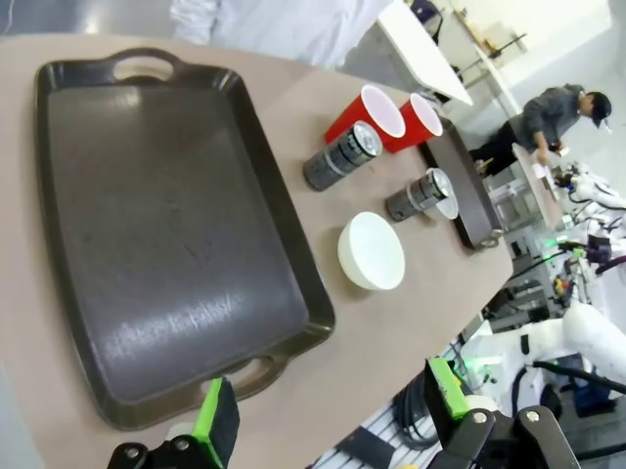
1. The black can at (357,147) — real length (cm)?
~11.9cm
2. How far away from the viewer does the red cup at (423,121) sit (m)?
~0.630m
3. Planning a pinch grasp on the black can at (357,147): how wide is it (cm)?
~4.6cm
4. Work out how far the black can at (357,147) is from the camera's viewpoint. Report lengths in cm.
~43.8cm
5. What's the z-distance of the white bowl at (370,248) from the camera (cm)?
~47.3cm
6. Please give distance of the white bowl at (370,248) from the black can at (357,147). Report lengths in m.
~0.136m
